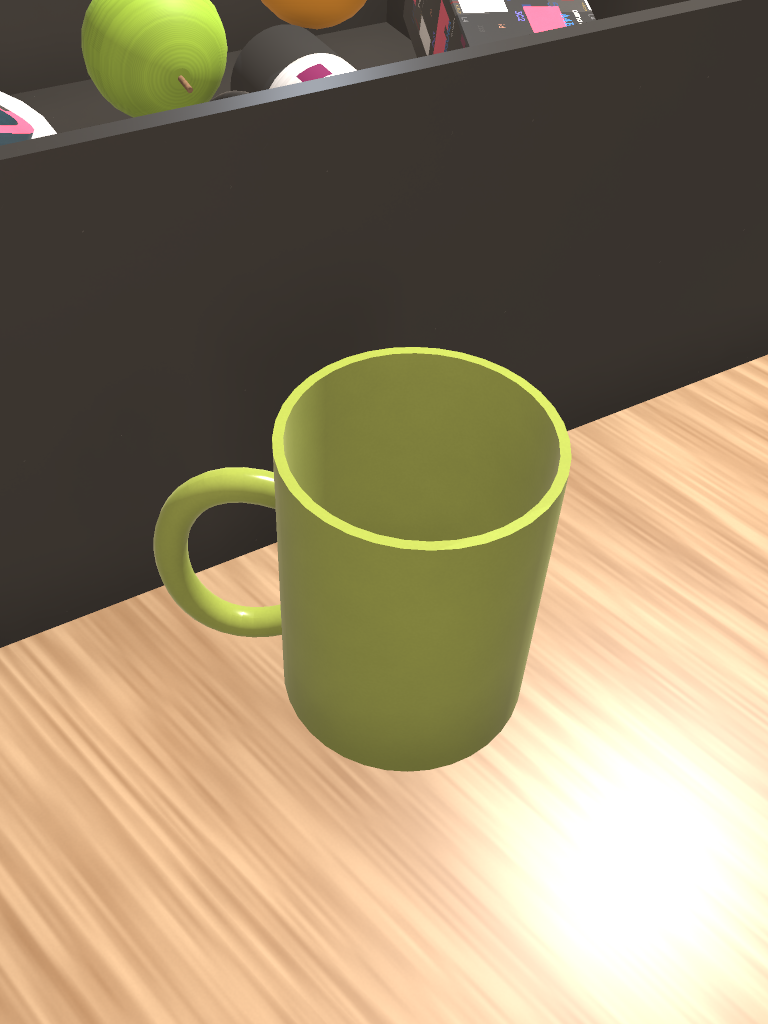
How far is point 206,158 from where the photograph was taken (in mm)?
283

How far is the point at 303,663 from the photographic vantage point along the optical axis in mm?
323

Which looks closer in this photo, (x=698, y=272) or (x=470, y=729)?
(x=470, y=729)

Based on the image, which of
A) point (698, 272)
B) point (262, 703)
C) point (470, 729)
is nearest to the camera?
point (470, 729)

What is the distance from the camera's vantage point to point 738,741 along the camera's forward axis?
1.149 feet

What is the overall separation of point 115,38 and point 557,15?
193mm

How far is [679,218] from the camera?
39.8 cm

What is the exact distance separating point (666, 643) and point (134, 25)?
0.32 m

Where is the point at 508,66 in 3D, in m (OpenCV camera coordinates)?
(0.036, -0.130, 0.313)

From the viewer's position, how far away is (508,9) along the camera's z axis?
47.6cm

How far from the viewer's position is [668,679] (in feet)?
1.20

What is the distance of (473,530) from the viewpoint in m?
0.36

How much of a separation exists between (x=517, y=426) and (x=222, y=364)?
0.09m

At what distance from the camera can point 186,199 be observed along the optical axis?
28.8cm

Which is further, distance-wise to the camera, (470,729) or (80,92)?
(80,92)

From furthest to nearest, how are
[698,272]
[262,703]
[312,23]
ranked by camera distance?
[312,23]
[698,272]
[262,703]

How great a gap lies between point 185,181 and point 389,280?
0.08 metres

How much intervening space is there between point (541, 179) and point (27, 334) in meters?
0.17

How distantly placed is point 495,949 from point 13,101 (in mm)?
391

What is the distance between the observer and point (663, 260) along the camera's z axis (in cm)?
41.0

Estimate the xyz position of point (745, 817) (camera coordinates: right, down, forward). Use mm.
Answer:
(112, 94, 332)

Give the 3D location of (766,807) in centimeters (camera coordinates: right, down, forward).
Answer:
(11.9, 9.2, 33.4)

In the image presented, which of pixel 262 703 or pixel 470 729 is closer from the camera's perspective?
pixel 470 729
